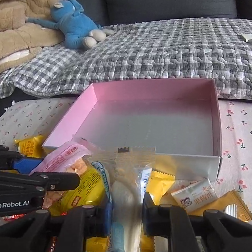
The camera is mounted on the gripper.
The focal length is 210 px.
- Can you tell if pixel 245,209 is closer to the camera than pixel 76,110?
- Yep.
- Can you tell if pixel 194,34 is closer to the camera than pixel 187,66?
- Nope.
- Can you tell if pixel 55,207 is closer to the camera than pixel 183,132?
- Yep.
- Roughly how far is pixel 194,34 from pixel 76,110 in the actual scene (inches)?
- About 15.9 in.
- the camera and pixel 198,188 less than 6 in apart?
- Nope.
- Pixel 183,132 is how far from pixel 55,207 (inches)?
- About 8.8 in.
